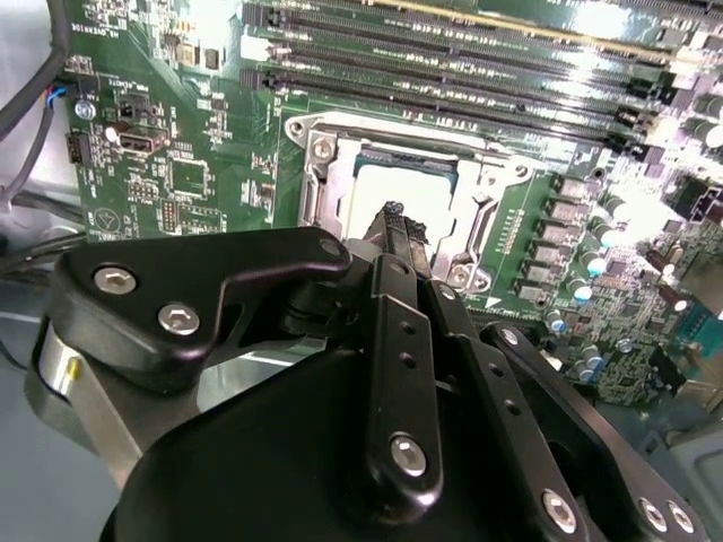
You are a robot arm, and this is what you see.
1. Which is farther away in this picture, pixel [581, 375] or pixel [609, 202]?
The farther one is pixel [581, 375].
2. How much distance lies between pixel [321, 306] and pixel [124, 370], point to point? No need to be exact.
Estimated: 5 centimetres.
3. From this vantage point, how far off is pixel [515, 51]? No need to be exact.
Somewhere near 16 centimetres.
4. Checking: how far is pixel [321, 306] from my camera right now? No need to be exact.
Roughly 11 centimetres.
